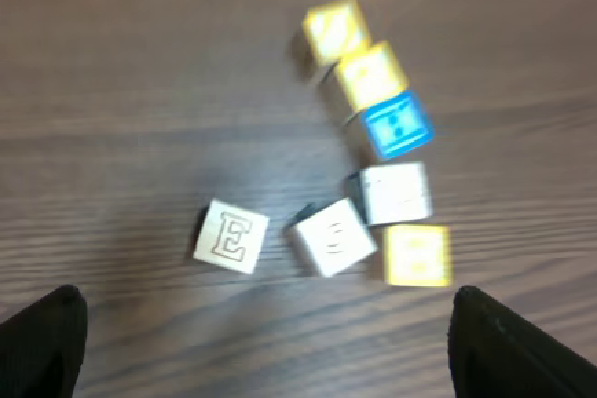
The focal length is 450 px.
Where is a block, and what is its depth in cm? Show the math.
Location: (234, 226)
Opposite edges: (201, 227), (260, 247)
Size in pixels = √((260 - 201)² + (247 - 227)²) = 62 px
Actual size ≈ 3.0 cm
Distance from the camera = focal length · actual size / size in pixels = 450 · 3.0 / 62 = 21.8 cm
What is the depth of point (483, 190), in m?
0.271
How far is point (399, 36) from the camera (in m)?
0.288
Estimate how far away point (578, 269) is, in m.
0.267
